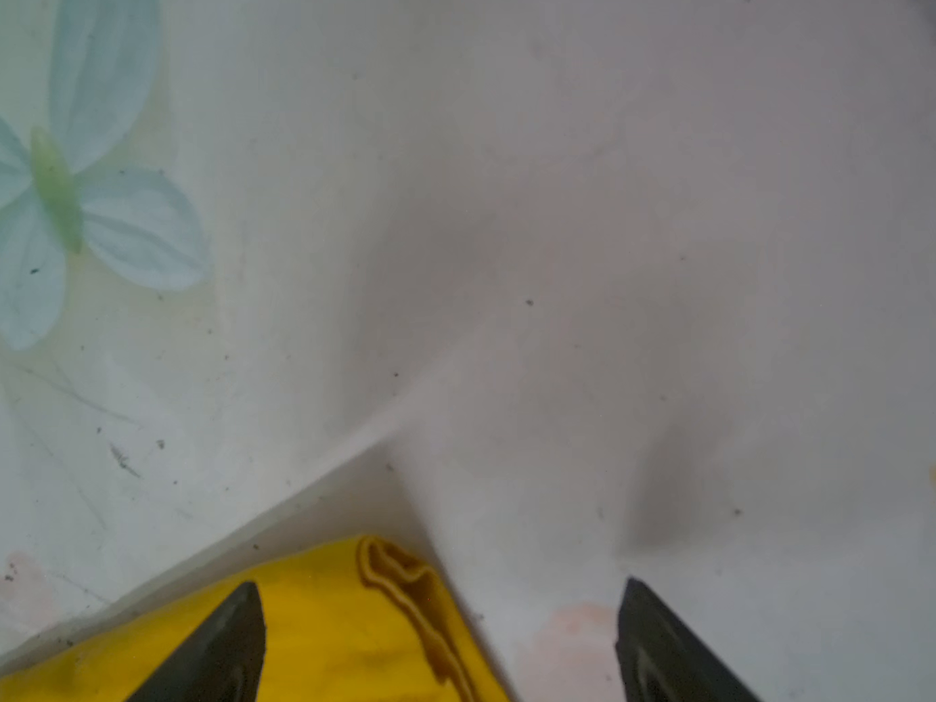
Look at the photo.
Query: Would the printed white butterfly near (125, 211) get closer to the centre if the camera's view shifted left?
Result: yes
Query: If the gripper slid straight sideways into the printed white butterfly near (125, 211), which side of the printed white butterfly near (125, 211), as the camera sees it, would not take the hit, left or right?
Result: left
